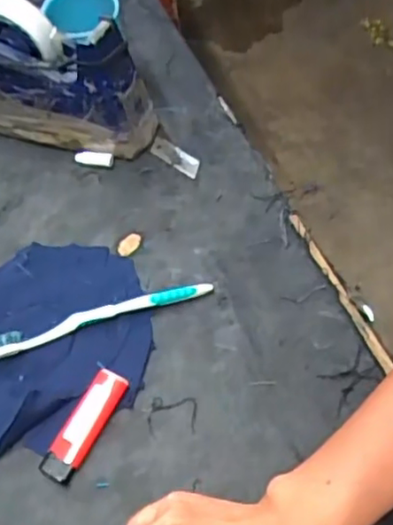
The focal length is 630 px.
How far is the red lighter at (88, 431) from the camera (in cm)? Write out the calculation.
Edge pixels: (116, 373), (51, 479)
True size ≈ 8.7 cm
Size in pixels = √((116 - 51)² + (479 - 373)²) = 124 px
Depth = focal length · true size / size in pixels = 630 · 8.7 / 124 = 44.2 cm
